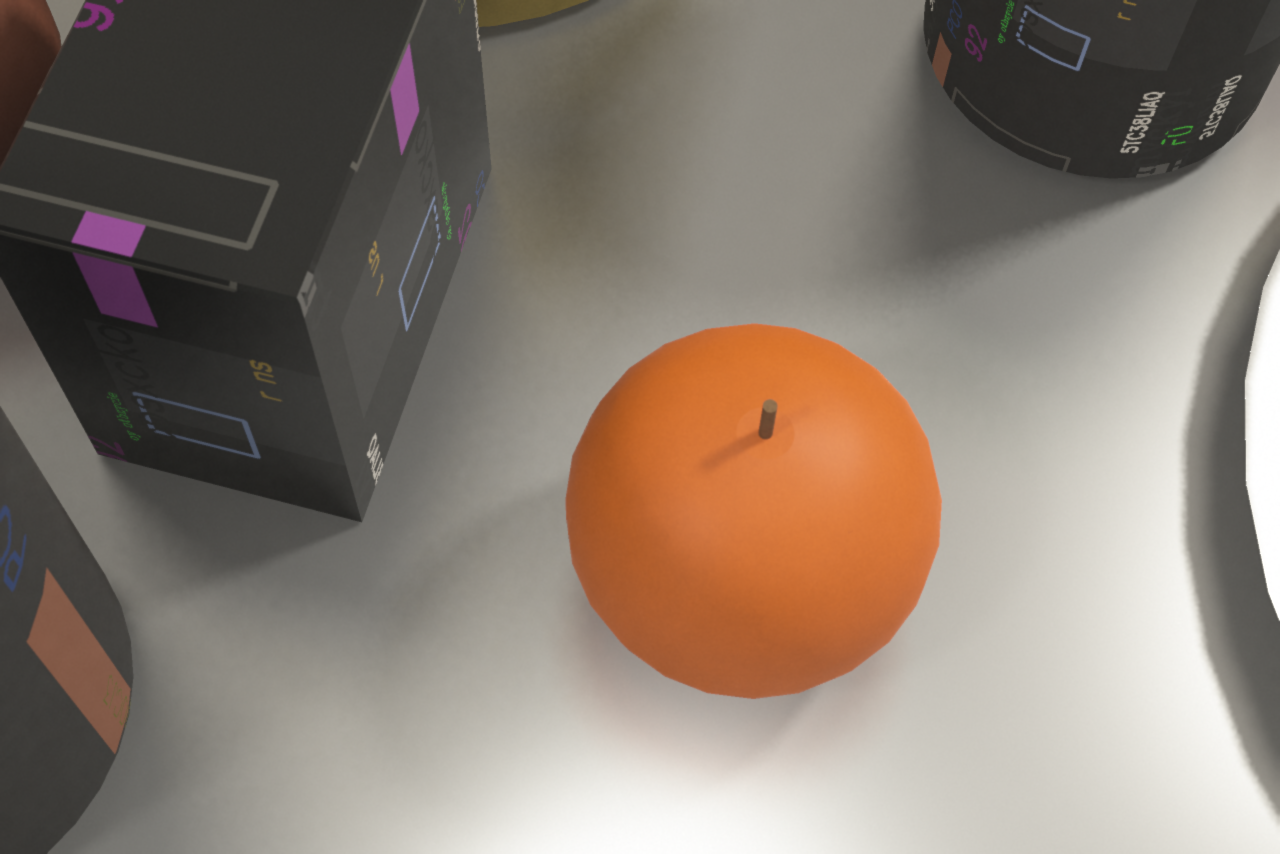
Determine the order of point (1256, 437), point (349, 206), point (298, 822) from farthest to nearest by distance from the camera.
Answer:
point (1256, 437) → point (298, 822) → point (349, 206)

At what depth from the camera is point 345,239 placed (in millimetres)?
321

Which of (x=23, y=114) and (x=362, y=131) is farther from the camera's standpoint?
(x=23, y=114)

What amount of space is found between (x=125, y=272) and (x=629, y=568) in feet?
0.32

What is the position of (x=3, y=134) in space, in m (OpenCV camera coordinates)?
(-0.128, -0.059, 0.379)

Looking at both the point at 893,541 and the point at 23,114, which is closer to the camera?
the point at 893,541

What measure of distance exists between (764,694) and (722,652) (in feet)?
0.06

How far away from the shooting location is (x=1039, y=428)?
396 mm

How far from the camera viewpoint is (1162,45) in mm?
375

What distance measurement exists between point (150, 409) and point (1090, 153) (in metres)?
0.20

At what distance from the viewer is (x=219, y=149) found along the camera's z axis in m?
0.32

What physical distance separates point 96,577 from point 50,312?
49mm

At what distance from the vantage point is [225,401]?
34.7cm

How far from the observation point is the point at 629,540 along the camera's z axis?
326 mm

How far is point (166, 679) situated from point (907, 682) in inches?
5.69

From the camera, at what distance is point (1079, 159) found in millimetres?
412

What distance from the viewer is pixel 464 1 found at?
0.36 metres

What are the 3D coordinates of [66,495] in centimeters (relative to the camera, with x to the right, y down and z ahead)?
(-11.7, 1.4, 38.5)

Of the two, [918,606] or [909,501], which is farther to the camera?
[918,606]

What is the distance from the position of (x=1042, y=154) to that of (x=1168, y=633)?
0.360 feet

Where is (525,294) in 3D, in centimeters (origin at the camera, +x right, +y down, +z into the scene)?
(-2.5, -2.9, 40.8)

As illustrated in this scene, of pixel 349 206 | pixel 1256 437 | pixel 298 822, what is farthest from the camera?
pixel 1256 437

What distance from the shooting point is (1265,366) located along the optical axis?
15.22 inches
